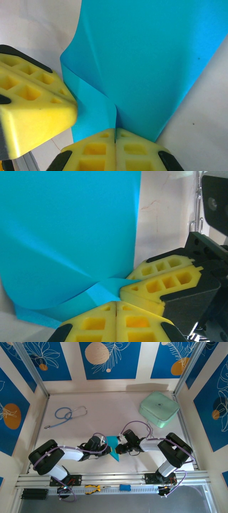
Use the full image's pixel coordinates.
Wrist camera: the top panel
depth reading for the paper at pixel x=149, y=53: 74 mm
line length pixel x=64, y=141 to pixel x=127, y=43: 117 mm
pixel x=113, y=130 distance from lens: 86 mm
